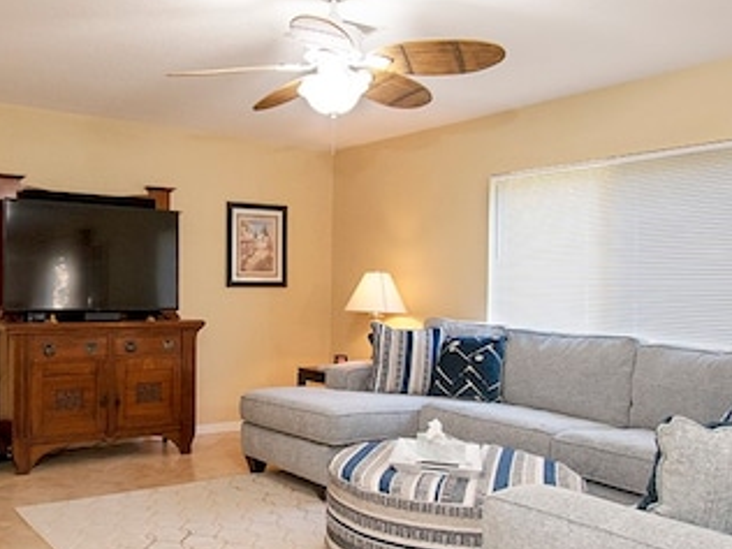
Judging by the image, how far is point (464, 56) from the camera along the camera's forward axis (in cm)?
296

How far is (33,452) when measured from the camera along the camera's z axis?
439cm

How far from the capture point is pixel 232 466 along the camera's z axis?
4804 mm

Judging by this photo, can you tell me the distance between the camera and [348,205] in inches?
255

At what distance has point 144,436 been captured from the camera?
15.9 ft

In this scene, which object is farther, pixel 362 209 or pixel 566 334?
pixel 362 209

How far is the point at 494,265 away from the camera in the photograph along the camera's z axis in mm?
5420

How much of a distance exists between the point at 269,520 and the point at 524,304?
93.3 inches

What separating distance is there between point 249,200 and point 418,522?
3.74 meters

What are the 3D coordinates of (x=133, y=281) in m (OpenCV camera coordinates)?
(-1.58, 0.05, 5.01)

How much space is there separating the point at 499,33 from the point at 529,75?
2.48 feet

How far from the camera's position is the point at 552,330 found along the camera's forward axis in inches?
201

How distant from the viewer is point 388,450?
3.34 metres

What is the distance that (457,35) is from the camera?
12.3ft

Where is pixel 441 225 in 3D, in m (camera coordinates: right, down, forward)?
(0.52, -0.35, 5.71)

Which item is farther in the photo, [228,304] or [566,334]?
[228,304]

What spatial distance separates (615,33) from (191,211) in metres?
3.19

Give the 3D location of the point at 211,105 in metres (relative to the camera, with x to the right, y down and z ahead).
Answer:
(-1.01, -1.09, 4.87)

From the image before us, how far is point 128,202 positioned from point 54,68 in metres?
1.28

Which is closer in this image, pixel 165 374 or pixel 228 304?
pixel 165 374

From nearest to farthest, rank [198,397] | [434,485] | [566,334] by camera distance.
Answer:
[434,485]
[566,334]
[198,397]

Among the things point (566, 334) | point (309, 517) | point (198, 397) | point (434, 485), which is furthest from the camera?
point (198, 397)

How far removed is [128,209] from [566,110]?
9.39 ft
